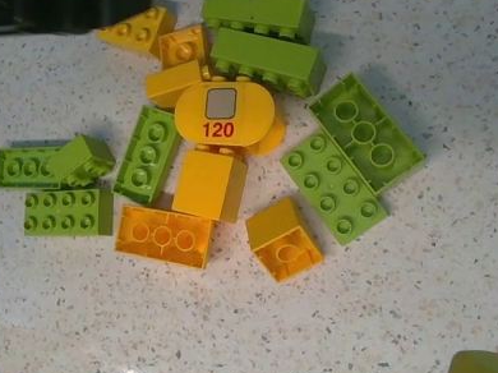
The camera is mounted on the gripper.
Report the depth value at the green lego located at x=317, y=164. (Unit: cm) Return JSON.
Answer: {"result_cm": 29}
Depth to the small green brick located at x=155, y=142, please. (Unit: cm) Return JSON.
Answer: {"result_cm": 34}
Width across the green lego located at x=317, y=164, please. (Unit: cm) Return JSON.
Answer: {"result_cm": 3}
